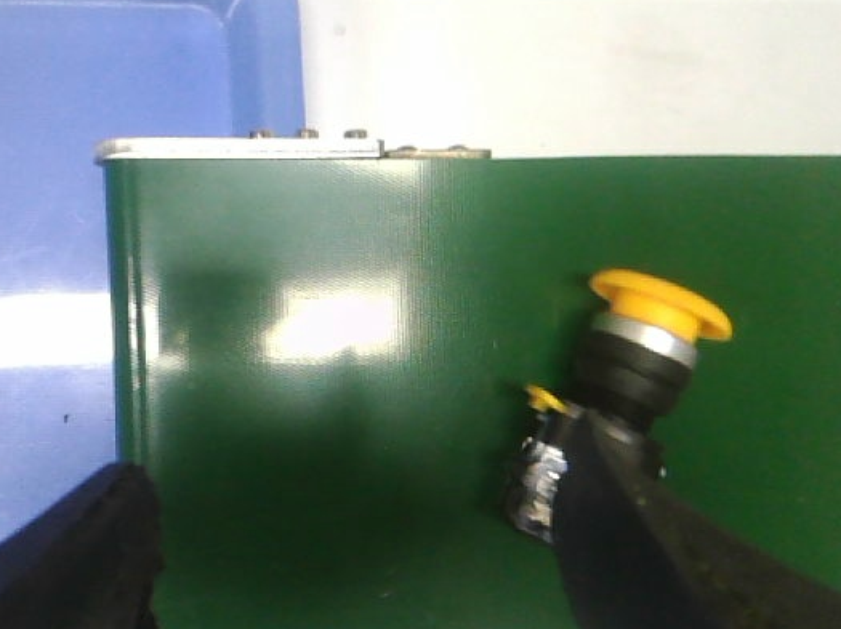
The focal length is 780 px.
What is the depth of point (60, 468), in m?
0.276
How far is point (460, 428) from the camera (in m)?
0.233
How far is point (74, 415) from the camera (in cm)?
27.6
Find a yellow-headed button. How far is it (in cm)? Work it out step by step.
Location: (652, 300)
Edges: (591, 278), (731, 332)
Size in pixels = √((731 - 591)² + (332 - 278)²) = 150 px
Actual size ≈ 4.2 cm
Depth = focal length × actual size / size in pixels = 780 × 4.2 / 150 = 21.8 cm
